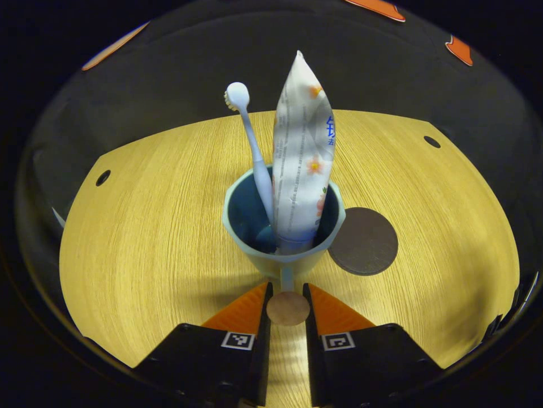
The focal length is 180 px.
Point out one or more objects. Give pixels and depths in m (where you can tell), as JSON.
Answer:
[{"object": "white flower-printed toothpaste tube", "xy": [301, 164], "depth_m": 0.102}, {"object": "round tan knob", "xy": [288, 307]}, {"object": "dark brown round coaster", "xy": [365, 241], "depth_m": 0.209}]

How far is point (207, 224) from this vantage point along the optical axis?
0.841ft

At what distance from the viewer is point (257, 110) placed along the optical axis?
1.510 ft

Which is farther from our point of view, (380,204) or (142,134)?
(142,134)

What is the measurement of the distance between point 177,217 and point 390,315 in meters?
0.347

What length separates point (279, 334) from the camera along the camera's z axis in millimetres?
148

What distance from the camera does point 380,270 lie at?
18.2 cm

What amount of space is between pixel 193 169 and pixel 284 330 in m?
0.347

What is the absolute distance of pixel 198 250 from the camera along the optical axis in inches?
9.09

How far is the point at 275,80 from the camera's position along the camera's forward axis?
37.3cm

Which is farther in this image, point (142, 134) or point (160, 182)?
point (142, 134)

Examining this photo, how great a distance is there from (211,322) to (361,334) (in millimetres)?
81

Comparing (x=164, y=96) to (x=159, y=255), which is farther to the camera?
(x=164, y=96)

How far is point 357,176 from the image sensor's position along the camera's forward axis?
0.286 m

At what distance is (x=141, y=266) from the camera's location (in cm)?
21.6

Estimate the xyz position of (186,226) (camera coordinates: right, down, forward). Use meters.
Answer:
(-0.131, 0.039, 0.256)

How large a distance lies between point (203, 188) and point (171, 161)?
15.9 centimetres

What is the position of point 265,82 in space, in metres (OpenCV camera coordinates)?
(-0.025, -0.366, 0.379)
